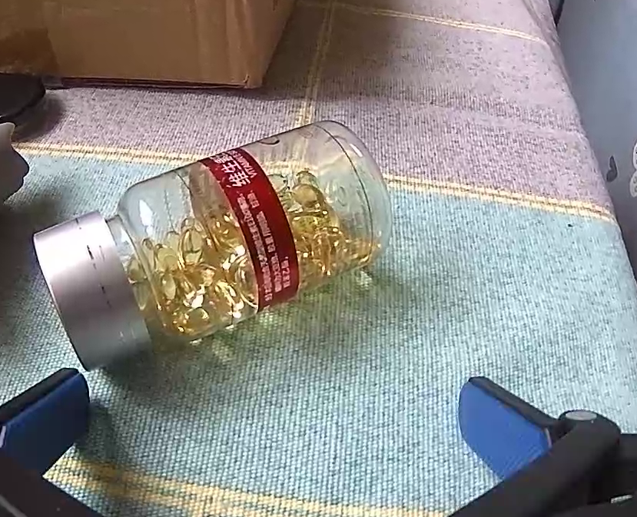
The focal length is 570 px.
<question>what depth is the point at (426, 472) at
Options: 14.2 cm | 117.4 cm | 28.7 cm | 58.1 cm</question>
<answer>14.2 cm</answer>
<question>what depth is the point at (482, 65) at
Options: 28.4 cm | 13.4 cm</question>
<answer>28.4 cm</answer>
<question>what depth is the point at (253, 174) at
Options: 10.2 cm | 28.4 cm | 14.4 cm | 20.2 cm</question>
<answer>14.4 cm</answer>
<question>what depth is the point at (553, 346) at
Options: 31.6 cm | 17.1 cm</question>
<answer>17.1 cm</answer>
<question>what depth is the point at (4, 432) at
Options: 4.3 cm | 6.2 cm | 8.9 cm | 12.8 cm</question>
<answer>8.9 cm</answer>
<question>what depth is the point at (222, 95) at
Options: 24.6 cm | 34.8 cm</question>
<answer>24.6 cm</answer>
